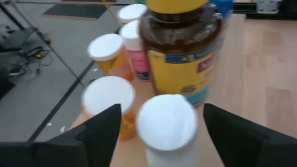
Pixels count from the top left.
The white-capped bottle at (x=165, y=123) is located 1.6 centimetres from the end effector's fingertips.
